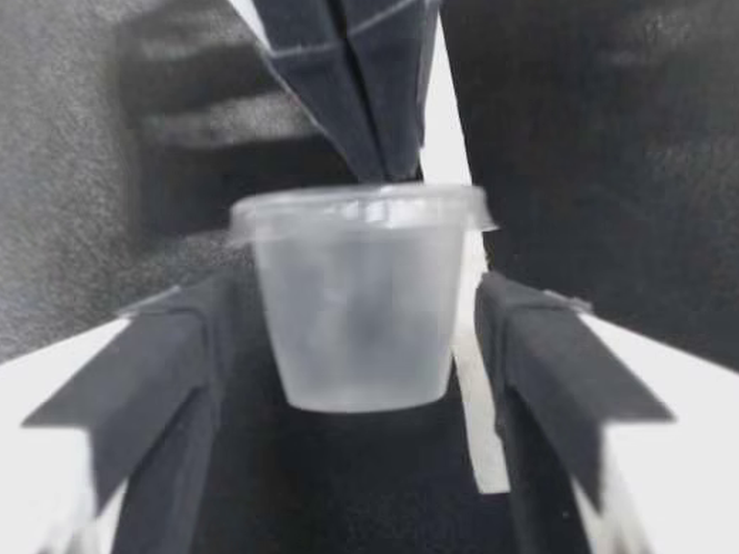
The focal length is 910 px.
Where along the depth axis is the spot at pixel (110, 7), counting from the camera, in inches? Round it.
8 in.

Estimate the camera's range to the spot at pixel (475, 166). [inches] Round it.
7 in.

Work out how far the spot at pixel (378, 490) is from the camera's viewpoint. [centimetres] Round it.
16 cm.

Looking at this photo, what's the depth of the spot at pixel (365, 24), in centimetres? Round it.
13 cm.

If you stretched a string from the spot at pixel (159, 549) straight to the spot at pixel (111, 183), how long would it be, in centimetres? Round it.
12 cm.

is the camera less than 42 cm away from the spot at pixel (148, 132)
Yes.

